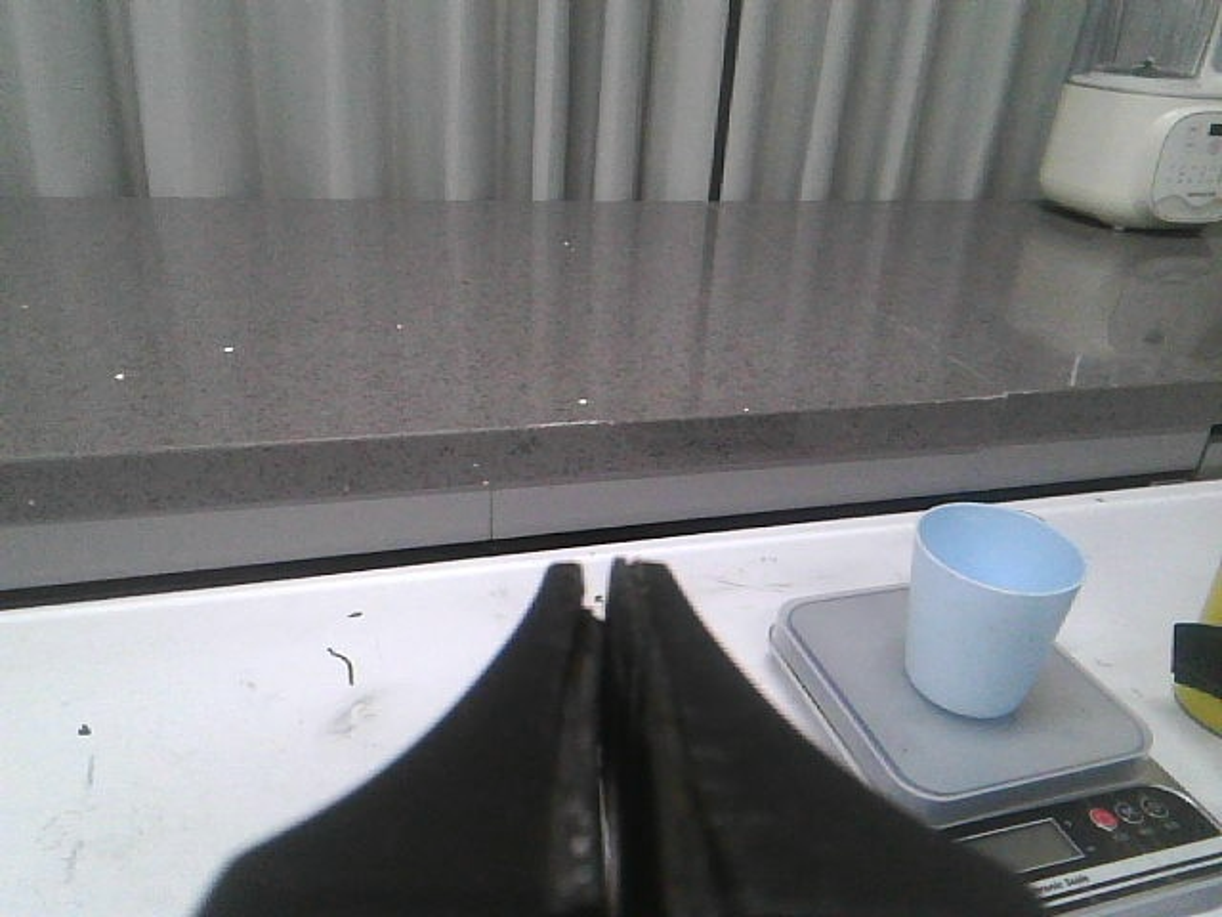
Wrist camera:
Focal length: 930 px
(1) which way does the scale located at (1054, 788) move in the image to get to the cup located at (986, 612), up or down?
Solution: Up.
(2) Vertical direction only, in the image: which way is the cup located at (986, 612) from the white appliance located at (1135, 142), up or down?
Solution: Down.
(3) Looking at the white appliance located at (1135, 142), would the scale located at (1054, 788) have to come closer to the camera or go farther from it to end up there?
Solution: Farther.
(4) For the white appliance located at (1135, 142) to end up horizontally centred in the image, which way sideways does it need to move?
Solution: Left.
(5) Moving the white appliance located at (1135, 142) so it sits at the cup located at (986, 612): farther from the camera, or closer to the camera?
Solution: Closer.
